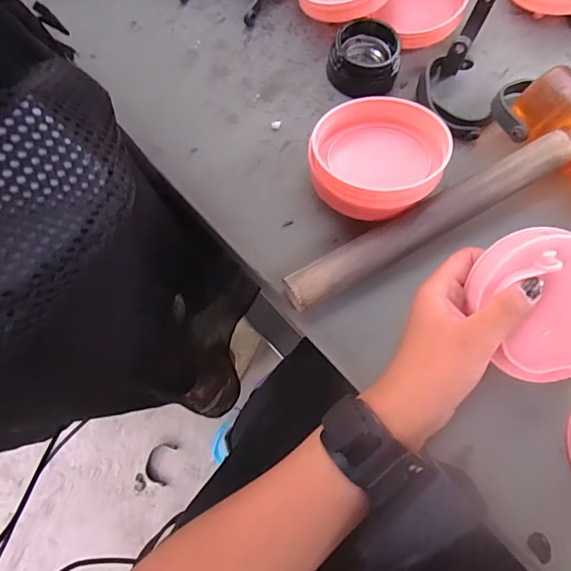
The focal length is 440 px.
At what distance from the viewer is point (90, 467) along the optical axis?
945mm

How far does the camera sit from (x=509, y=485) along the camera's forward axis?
295 millimetres

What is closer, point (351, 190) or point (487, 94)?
point (351, 190)

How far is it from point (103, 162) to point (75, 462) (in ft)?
3.143

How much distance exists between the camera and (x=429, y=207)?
12.41 inches

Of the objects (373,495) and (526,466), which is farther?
(526,466)

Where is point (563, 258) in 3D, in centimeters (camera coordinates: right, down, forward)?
(16.8, -1.7, 26.3)

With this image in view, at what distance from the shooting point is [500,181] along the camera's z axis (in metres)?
0.319

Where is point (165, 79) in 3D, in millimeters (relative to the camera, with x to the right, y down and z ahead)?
(-102, -176, 370)

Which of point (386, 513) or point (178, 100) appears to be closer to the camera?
point (386, 513)

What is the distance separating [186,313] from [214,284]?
0.048 m

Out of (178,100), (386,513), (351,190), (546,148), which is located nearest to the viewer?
(386,513)

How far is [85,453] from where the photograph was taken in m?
0.945

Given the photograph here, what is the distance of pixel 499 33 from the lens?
15.98 inches

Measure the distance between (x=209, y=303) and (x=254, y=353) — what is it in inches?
21.73

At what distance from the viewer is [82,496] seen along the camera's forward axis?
93.7 centimetres

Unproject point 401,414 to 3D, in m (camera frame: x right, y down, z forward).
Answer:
(0.067, 0.073, 0.256)

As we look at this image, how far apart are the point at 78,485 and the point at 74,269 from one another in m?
0.962

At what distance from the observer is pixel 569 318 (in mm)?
271

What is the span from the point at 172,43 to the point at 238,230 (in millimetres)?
191

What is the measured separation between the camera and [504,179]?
0.319 metres

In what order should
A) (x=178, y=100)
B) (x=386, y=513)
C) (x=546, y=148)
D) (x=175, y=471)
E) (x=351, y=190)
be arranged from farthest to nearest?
(x=175, y=471) → (x=178, y=100) → (x=546, y=148) → (x=351, y=190) → (x=386, y=513)

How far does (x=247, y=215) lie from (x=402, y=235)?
0.118 metres
